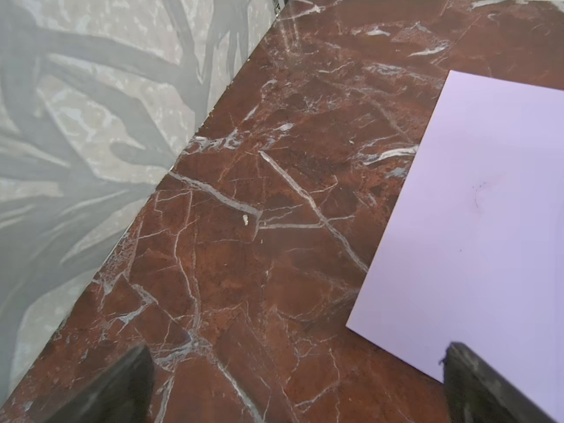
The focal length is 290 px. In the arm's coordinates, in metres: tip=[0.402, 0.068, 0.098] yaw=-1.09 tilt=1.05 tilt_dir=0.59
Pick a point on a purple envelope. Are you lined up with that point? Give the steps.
Purple envelope: pixel (513, 222)
Where the gripper would land if it went straight down: (327, 373)
Gap right in the picture ≈ 0.123 m
Gap up in the picture ≈ 0.076 m
Picture right, in the arm's axes = (cos(yaw), sin(yaw)) = (cos(-1.09), sin(-1.09)) = (0.462, -0.887)
Picture up, in the arm's axes = (-sin(yaw), cos(yaw)) = (0.887, 0.462)
Move = gap right * picture right + gap up * picture up = 0.123 * (0.462, -0.887) + 0.076 * (0.887, 0.462) = (0.124, -0.074) m
Goal = tip + move = (0.402, 0.068) + (0.124, -0.074) = (0.526, -0.006) m
Length of the move = sqrt(0.124^2 + (-0.074)^2) = 0.144 m
Lined up (within 0.02 m)? 0.144 >= 0.02, so no
